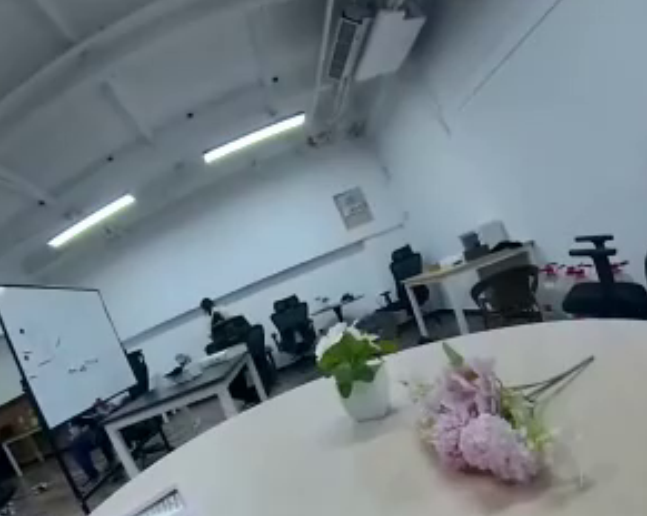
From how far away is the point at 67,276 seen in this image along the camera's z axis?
446.3 cm

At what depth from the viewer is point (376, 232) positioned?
5745mm

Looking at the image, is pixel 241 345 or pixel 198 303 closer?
pixel 241 345

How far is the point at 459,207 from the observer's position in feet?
14.26

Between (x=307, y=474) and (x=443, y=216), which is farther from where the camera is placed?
(x=443, y=216)

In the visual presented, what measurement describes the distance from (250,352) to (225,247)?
107.33 inches

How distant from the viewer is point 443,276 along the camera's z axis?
3448mm

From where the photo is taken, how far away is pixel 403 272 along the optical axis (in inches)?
206.87

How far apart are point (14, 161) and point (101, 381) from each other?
275.9 cm

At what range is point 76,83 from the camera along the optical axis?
250.6 centimetres

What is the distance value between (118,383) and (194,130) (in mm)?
3420

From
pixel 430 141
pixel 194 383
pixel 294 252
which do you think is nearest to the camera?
pixel 194 383

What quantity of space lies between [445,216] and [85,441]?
497.6 cm

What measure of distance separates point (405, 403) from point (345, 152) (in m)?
5.74

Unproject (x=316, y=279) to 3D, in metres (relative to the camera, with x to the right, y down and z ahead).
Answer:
(-0.096, 0.318, 5.404)

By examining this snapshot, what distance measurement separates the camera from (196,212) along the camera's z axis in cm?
516.0

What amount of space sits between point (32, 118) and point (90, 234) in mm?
2464

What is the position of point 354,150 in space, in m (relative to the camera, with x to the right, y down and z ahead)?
(0.535, -1.747, 5.950)

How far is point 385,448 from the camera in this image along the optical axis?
0.39 metres

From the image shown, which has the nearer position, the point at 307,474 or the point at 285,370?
the point at 307,474

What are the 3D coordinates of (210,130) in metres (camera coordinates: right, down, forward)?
(-1.379, -1.757, 4.482)

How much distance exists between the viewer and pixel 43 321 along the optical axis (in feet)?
5.35

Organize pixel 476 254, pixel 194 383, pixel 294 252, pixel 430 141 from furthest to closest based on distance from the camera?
pixel 294 252 → pixel 430 141 → pixel 476 254 → pixel 194 383
